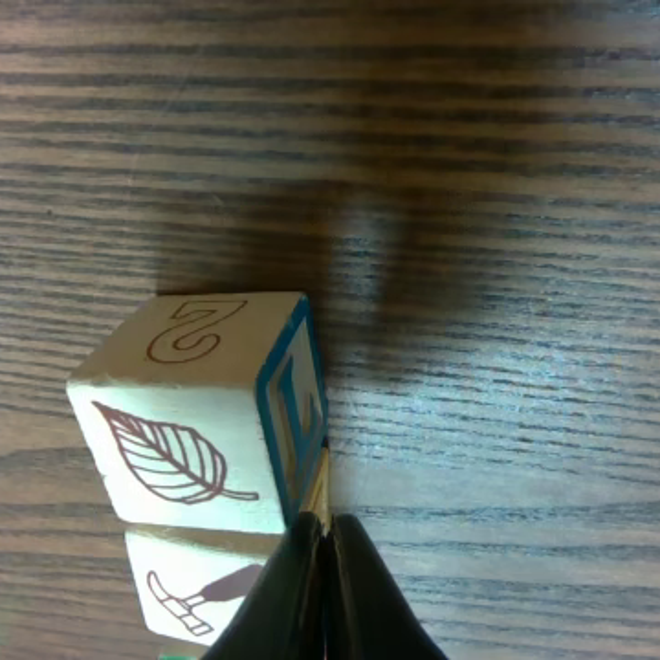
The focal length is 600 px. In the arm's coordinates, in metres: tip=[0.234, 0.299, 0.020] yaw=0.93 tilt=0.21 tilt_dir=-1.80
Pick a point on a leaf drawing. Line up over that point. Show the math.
Leaf drawing: pixel (186, 450)
Spot straight below the gripper: (350, 435)
Error right in the picture ≈ -0.020 m
Error up in the picture ≈ 0.018 m (as if seen from straight overhead; perspective puts the point's pixel below the landing spot)
Picture right, in the arm's axes = (cos(yaw), sin(yaw)) = (cos(0.93), sin(0.93)) = (0.598, 0.802)
Picture up, in the arm's axes = (-sin(yaw), cos(yaw)) = (-0.802, 0.598)
Move = error right × picture right + error up × picture up = -0.020 × (0.598, 0.802) + 0.018 × (-0.802, 0.598) = (-0.026, -0.005) m
Goal = tip + move = (0.234, 0.299) + (-0.026, -0.005) = (0.208, 0.294) m
Distance to move = √((-0.026)² + (-0.005)²) = 0.026 m
Lined up to begin with (within 0.02 m)? 0.026 ≥ 0.02, so no
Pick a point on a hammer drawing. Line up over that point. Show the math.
Hammer drawing: pixel (186, 587)
Spot straight below the gripper: (350, 435)
Error right in the picture ≈ -0.023 m
Error up in the picture ≈ -0.014 m
Picture right, in the arm's axes = (cos(yaw), sin(yaw)) = (cos(0.93), sin(0.93)) = (0.598, 0.802)
Picture up, in the arm's axes = (-sin(yaw), cos(yaw)) = (-0.802, 0.598)
Move = error right × picture right + error up × picture up = -0.023 × (0.598, 0.802) + (-0.014) × (-0.802, 0.598) = (-0.003, -0.027) m
Goal = tip + move = (0.234, 0.299) + (-0.003, -0.027) = (0.231, 0.272) m
Distance to move = √((-0.003)² + (-0.027)²) = 0.027 m
Lined up to begin with (within 0.02 m)? 0.027 ≥ 0.02, so no
